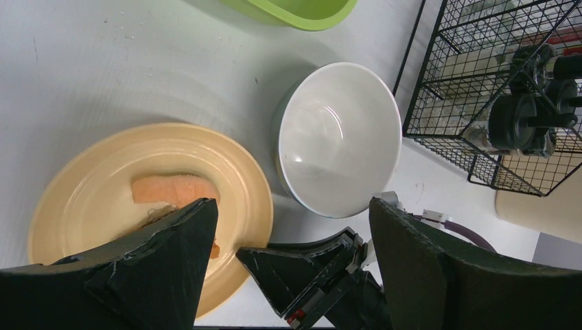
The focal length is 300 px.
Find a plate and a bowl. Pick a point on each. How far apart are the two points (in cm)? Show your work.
Plate: at (88, 211), depth ≈ 24.6 cm
Bowl: at (336, 133), depth ≈ 36.6 cm
Offset across the image ≈ 23.7 cm
Depth offset = 36.6 - 24.6 = 12.0 cm
Straight-line distance = √(offset across the image² + depth offset²) = √(23.7² + 12.0²) = 26.6 cm
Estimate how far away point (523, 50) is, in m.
0.32
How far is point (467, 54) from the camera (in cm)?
36.6
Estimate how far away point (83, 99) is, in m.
0.25
